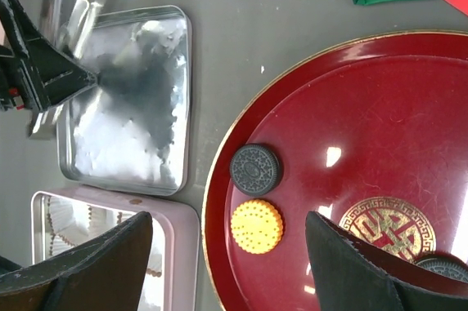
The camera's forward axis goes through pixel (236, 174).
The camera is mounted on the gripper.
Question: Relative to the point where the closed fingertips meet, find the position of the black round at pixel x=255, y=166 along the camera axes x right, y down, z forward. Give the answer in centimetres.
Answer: (2.0, -2.8, 12.4)

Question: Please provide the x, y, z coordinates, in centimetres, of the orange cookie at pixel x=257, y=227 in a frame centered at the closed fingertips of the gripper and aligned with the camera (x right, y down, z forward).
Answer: (2.2, 2.6, 13.1)

